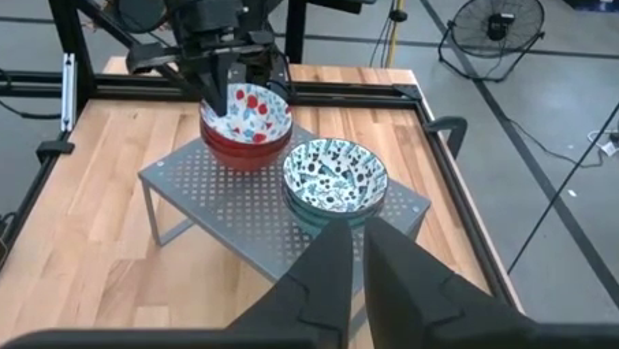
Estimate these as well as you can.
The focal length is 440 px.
**Would you say the spot at pixel (578, 293) lies more than 84 centimeters from where the camera is?**
yes

**Which one is closer to the lens, the spot at pixel (96, 290) or the spot at pixel (615, 251), in this image? Reply in plain English.**
It looks like the spot at pixel (96, 290) is nearer.

**how far the spot at pixel (126, 118) from the spot at pixel (578, 293)
Measure in centimetres. No need to be exact. Reply in plain English.**
170 centimeters or so.

**Give the depth of the spot at pixel (381, 0) relative to the camera. Measure in centimetres. No need to be exact. Reply in plain English.**
Maybe 351 centimeters.

**How far away does the spot at pixel (431, 226) sit from the point where this was shot (centimetres)? No need to be exact. Reply in plain English.**
77 centimeters from the camera.

**How far from the camera would you say the spot at pixel (145, 189) is (centimetres)? No need to be exact. Reply in plain English.**
Somewhere near 60 centimeters.

**What depth would a depth sensor at the camera report for the spot at pixel (126, 118) (centimetres)? No need to be exact. Reply in plain English.**
Looks like 89 centimeters.

